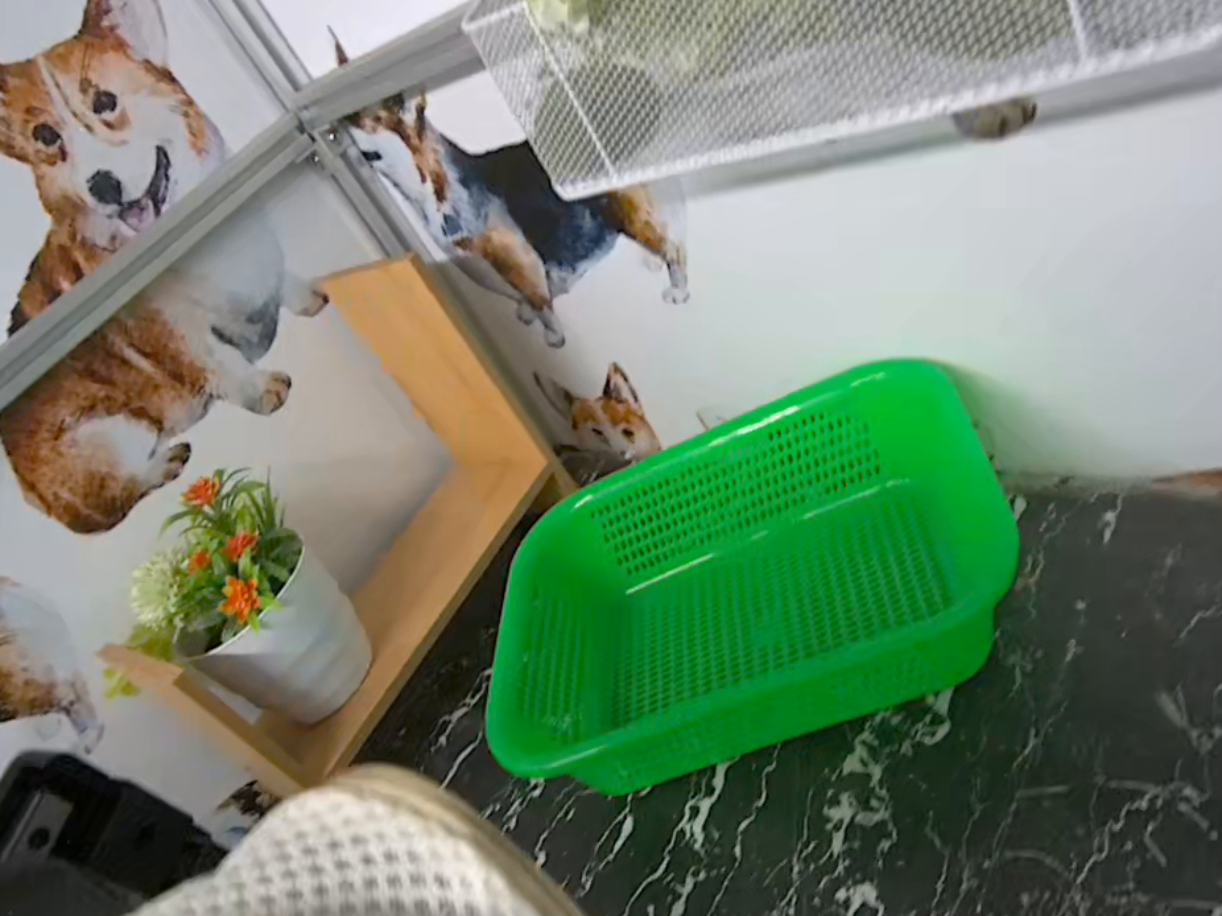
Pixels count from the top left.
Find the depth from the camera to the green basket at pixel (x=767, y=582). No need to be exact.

73 cm.

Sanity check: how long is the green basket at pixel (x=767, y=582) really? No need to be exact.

38 cm.

